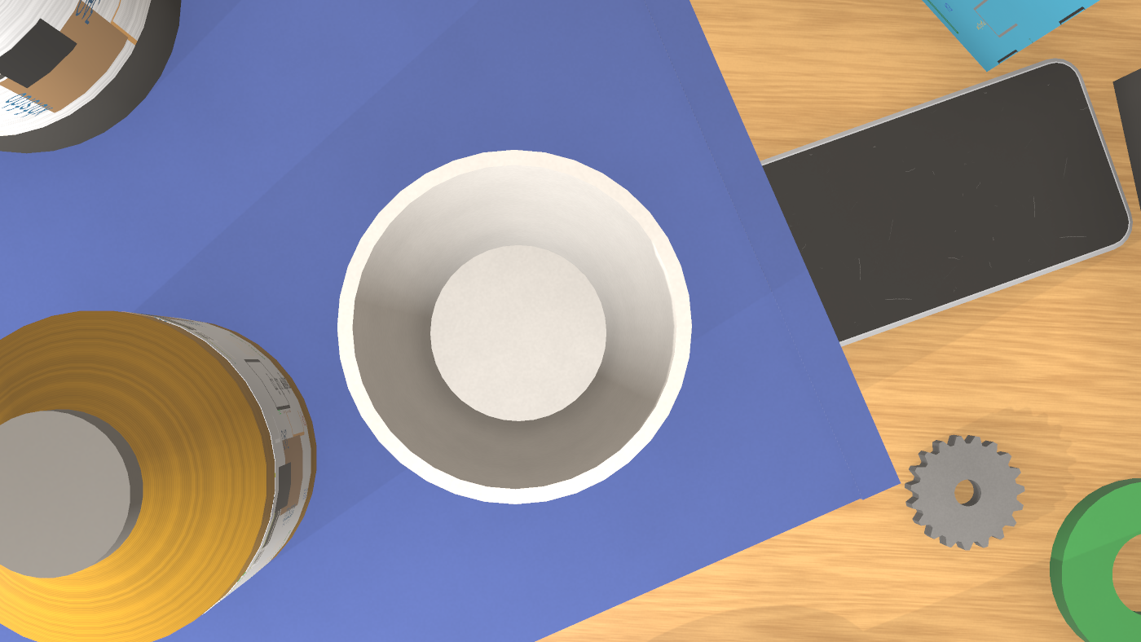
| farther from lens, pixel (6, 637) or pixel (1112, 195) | pixel (1112, 195) |
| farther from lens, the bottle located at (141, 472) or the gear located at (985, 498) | the gear |
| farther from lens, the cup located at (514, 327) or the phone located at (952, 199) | the phone |
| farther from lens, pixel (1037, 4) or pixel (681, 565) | pixel (1037, 4) |
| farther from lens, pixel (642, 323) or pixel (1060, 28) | pixel (1060, 28) |
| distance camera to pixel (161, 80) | 21.3 inches |
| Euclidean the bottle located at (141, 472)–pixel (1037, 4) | 16.3 inches |
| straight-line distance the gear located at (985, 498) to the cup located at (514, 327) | 13.3 inches |
